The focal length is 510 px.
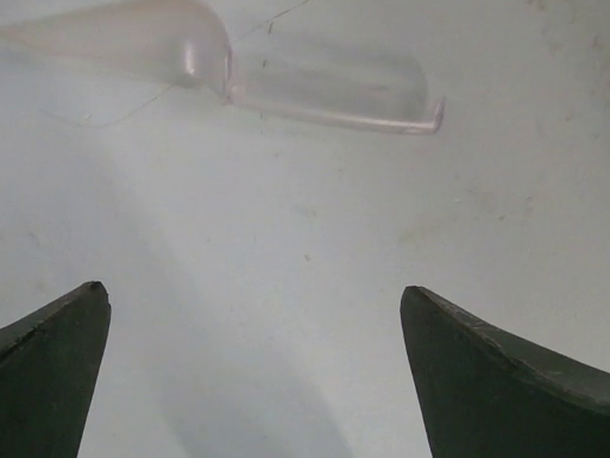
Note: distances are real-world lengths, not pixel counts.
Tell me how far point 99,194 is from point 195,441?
172 millimetres

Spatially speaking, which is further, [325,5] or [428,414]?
[325,5]

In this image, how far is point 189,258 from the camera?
0.305 metres

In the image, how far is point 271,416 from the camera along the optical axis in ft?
1.076

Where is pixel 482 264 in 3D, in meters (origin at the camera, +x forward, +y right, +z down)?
(0.314, 0.104, 0.021)

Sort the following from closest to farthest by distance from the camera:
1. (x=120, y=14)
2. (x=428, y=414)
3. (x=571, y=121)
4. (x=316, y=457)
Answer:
(x=428, y=414), (x=120, y=14), (x=571, y=121), (x=316, y=457)

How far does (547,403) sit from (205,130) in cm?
24.6

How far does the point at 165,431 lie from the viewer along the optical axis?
0.327 metres

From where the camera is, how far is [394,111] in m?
0.293

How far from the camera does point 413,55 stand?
0.288 metres

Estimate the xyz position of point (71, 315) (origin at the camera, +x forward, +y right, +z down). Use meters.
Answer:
(0.117, -0.056, 0.021)

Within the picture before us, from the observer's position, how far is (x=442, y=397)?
0.120m

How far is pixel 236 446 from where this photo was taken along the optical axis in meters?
0.331

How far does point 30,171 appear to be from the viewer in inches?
11.39

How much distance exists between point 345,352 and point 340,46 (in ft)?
0.594

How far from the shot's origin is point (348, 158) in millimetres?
297

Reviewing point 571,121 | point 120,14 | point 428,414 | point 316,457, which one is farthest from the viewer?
point 316,457

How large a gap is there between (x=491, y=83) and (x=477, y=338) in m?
0.226

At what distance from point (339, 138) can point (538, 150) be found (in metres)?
0.113

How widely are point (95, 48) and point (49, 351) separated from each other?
0.225 metres

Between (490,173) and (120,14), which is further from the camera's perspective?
(490,173)

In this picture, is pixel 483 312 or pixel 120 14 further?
pixel 483 312

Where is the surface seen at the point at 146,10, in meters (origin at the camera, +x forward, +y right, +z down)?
(0.276, -0.088, -0.121)
